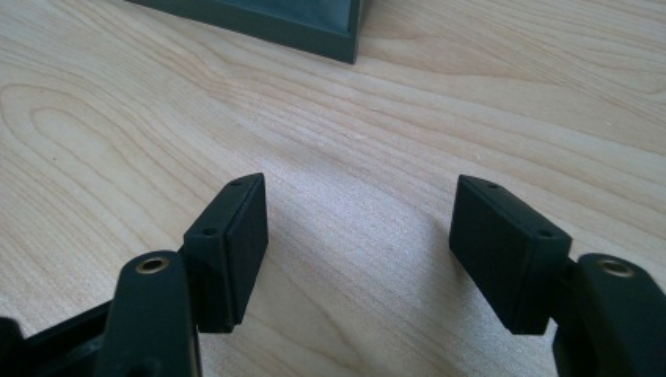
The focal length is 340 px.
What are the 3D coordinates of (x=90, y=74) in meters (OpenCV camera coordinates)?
(-0.102, -0.048, 0.143)

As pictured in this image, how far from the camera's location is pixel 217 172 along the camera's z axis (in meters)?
0.12

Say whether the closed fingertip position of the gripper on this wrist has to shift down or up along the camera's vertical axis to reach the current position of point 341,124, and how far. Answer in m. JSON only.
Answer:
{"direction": "up", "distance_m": 0.030}

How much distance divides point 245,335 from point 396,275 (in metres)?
0.05

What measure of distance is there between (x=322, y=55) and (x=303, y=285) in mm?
98

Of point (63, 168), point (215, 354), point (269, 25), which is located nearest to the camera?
point (215, 354)

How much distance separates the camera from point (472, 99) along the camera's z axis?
0.446 feet

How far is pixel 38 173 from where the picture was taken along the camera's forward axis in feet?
0.39

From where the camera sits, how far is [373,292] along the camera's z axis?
3.95 inches

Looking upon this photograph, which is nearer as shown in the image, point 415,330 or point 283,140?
point 415,330

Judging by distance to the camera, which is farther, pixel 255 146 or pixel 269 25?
pixel 269 25

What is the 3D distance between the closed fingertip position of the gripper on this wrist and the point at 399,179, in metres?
0.02

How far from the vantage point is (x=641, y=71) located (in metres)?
0.14

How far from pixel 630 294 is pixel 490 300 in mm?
26

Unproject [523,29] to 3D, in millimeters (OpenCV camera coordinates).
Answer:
(89, -74, 157)

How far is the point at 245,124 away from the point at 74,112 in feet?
0.23

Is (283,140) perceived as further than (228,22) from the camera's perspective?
No

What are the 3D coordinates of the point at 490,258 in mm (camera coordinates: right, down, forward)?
(35, 16, 76)

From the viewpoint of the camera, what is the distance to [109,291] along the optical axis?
0.328ft

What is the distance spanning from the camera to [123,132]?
5.04 inches

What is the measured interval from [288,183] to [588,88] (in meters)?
0.13

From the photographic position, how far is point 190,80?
0.462ft

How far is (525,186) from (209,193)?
108mm

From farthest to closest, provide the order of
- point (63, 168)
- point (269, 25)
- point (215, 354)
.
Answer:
point (269, 25)
point (63, 168)
point (215, 354)

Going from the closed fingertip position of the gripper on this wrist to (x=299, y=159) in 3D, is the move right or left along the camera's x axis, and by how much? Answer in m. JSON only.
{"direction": "left", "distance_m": 0.021}

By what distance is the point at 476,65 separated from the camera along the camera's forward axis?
146mm

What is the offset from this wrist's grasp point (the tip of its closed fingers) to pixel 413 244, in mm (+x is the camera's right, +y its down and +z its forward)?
(17, 11, -5)
